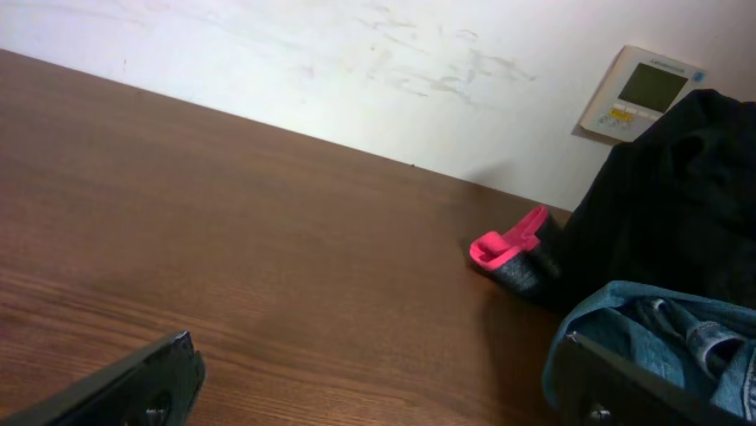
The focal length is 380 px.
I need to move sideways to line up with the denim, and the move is 201mm to the right.
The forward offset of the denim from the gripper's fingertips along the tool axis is 122mm.
